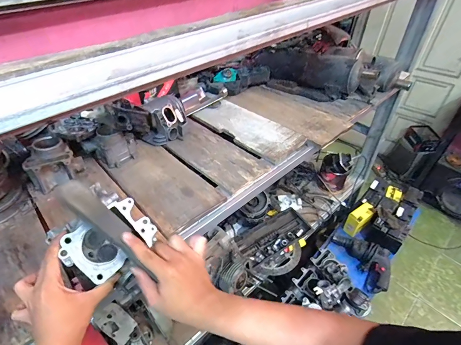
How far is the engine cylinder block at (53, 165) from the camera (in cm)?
68.9
